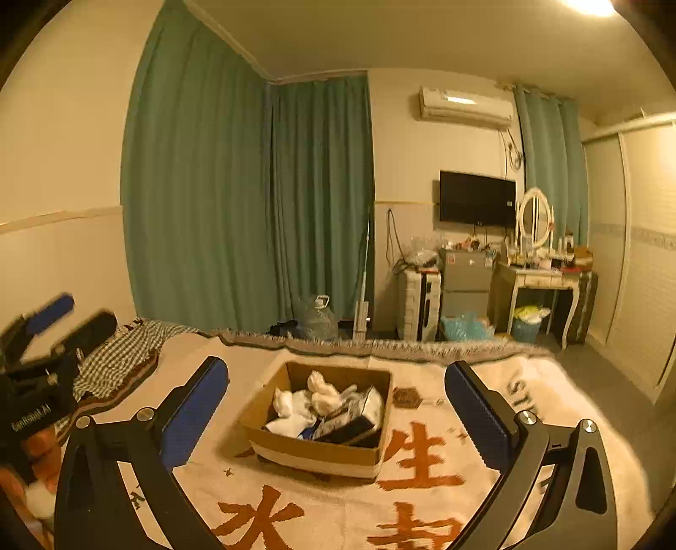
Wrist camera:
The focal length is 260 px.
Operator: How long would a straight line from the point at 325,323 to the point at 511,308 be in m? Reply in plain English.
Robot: Looks like 1.45 metres.
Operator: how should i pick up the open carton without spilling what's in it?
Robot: grip it by two opposite sides and keep it level as you lift.
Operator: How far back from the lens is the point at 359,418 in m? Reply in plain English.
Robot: 0.34 metres from the camera.
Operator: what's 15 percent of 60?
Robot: it's 9
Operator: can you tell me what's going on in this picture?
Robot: a gripper is reaching over a bed with an open box of odds and ends on it, in a bedroom with curtains, a tv and a dressing table.
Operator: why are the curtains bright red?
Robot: they're not red, they're green.
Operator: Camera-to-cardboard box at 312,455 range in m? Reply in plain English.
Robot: Roughly 0.32 metres.
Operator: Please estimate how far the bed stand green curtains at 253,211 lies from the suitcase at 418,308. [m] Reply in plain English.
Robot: Best guess: 1.46 metres.
